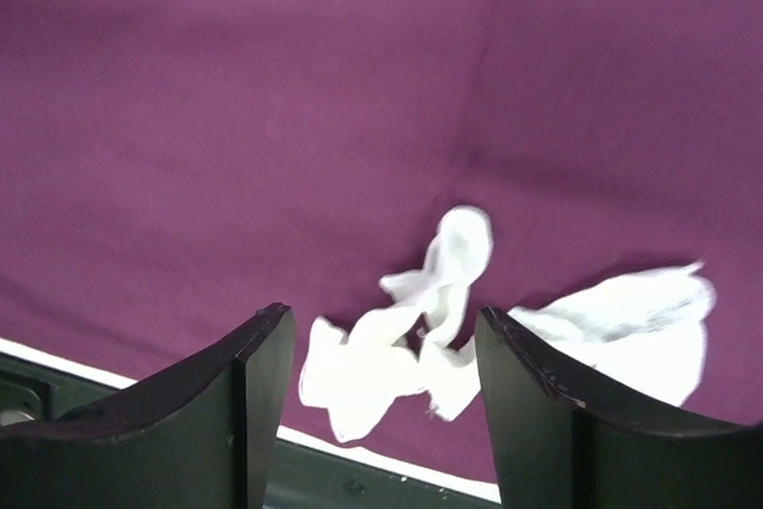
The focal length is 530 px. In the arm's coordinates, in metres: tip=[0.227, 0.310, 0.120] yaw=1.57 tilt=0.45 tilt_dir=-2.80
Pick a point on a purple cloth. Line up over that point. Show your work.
Purple cloth: pixel (194, 131)
Where the gripper would land: (420, 189)
Offset right in the picture ~ -0.107 m
Offset up in the picture ~ 0.022 m
Picture right, in the arm's axes = (cos(yaw), sin(yaw)) = (cos(1.57), sin(1.57)) = (0.001, 1.000)
Picture up, in the arm's axes = (-sin(yaw), cos(yaw)) = (-1.000, 0.001)
Move = offset right * picture right + offset up * picture up = -0.107 * (0.001, 1.000) + 0.022 * (-1.000, 0.001) = (-0.022, -0.107) m
Target = tip + move = (0.227, 0.310) + (-0.022, -0.107) = (0.205, 0.203) m
Distance to move = sqrt((-0.022)**2 + (-0.107)**2) = 0.109 m
Already lined up (within 0.02 m)? 0.109 >= 0.02, so no
